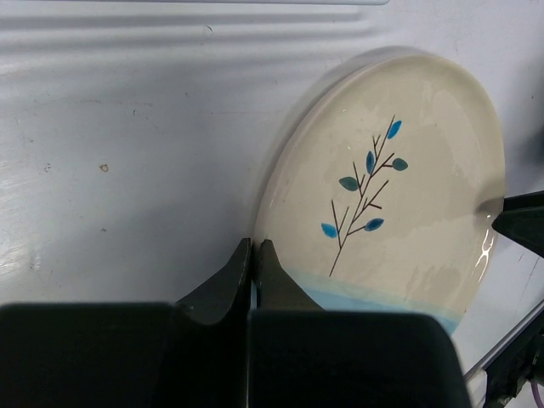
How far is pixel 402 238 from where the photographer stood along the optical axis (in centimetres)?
19.9

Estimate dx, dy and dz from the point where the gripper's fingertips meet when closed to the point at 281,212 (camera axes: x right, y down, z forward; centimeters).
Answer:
(1.1, -1.5, 0.3)

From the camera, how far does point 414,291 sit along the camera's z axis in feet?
0.723

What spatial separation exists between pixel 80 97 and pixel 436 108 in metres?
0.177

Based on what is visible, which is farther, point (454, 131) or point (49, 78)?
point (454, 131)

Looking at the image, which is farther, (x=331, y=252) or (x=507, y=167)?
(x=507, y=167)

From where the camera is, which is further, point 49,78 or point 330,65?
point 330,65

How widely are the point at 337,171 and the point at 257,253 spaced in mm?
62

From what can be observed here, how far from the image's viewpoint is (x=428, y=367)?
30 mm

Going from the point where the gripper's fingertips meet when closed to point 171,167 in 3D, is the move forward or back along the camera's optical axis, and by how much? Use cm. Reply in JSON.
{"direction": "back", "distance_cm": 2.2}

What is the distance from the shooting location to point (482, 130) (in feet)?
0.708

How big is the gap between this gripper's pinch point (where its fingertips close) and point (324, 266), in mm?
43

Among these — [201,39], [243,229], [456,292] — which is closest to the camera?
[201,39]

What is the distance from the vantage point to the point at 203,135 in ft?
0.431

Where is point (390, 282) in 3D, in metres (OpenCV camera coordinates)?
(0.074, 0.047, 0.205)

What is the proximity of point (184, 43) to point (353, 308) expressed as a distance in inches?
6.25

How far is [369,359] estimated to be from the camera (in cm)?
3.0

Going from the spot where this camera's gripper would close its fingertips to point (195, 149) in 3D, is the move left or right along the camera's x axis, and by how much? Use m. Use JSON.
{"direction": "left", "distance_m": 0.024}

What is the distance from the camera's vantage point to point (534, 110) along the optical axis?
0.269m

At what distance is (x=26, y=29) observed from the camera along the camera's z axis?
0.316 ft

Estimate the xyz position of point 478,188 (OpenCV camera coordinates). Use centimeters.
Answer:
(14.5, -1.2, 23.0)

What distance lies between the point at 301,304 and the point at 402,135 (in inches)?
5.25

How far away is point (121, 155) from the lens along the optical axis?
4.63 inches

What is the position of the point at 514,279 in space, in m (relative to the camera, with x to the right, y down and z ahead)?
(0.241, 0.072, 0.325)

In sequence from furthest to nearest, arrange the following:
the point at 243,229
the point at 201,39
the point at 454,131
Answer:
the point at 454,131 > the point at 243,229 > the point at 201,39

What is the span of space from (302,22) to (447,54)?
108mm

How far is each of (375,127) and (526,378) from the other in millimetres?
416
